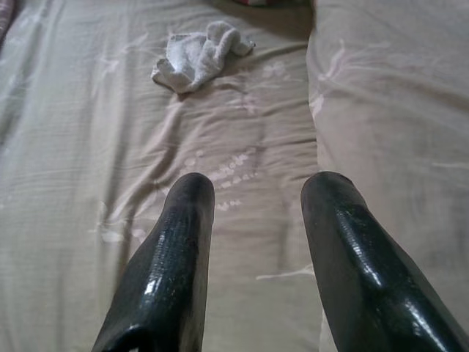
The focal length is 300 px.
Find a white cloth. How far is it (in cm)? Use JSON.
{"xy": [194, 60], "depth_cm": 55.7}
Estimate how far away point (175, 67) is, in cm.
54.8
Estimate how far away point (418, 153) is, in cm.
28.2
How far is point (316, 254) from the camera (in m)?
0.09
